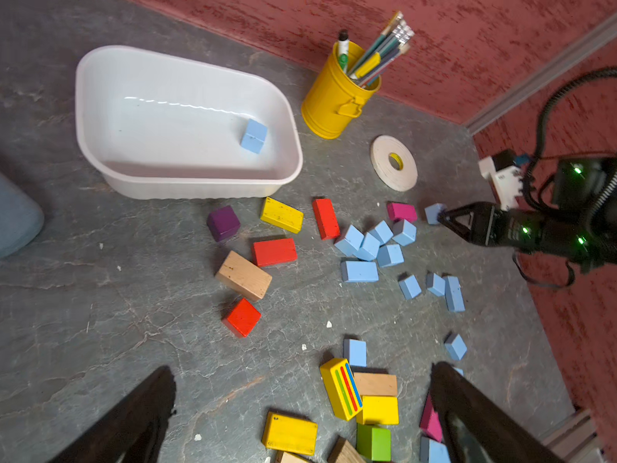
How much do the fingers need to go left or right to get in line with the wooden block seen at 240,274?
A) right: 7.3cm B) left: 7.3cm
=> B
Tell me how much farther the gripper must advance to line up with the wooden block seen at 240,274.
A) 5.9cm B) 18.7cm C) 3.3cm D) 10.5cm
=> B
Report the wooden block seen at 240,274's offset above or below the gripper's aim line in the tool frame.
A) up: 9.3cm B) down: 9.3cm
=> B
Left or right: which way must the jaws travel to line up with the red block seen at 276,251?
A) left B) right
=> A
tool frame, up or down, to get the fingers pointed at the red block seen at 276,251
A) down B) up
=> A
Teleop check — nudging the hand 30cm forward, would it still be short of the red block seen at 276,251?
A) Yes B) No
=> B
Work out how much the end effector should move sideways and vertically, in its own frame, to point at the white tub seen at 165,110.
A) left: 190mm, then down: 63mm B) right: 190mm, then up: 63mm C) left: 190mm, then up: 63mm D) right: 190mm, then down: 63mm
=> C
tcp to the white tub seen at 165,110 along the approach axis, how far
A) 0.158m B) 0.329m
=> B
